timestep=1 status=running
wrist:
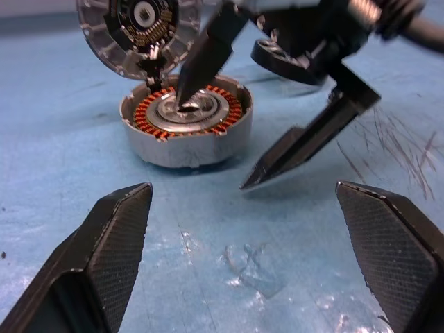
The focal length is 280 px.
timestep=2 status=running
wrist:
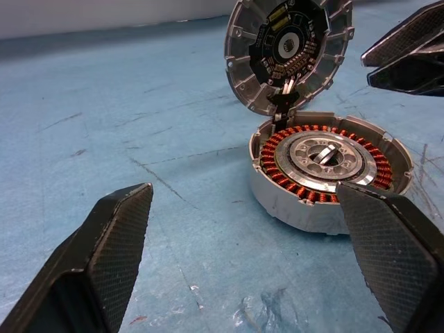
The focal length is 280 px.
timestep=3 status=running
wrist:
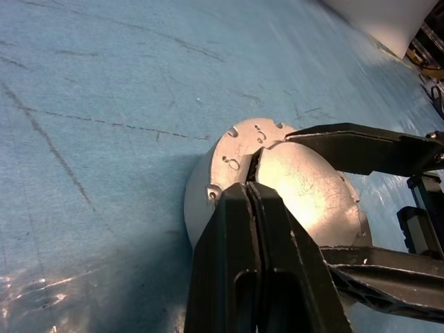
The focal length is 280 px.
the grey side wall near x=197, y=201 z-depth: 114 millimetres
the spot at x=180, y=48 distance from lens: 199 millimetres
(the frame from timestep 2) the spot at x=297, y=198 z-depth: 136 millimetres
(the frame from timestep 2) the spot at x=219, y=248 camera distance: 151 millimetres
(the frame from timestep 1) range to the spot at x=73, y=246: 64 millimetres
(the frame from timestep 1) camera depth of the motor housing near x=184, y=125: 181 millimetres
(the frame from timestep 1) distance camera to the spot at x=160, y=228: 155 millimetres
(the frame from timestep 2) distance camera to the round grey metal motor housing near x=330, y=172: 156 millimetres
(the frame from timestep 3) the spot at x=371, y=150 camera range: 138 millimetres
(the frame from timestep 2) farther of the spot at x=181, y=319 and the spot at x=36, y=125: the spot at x=36, y=125
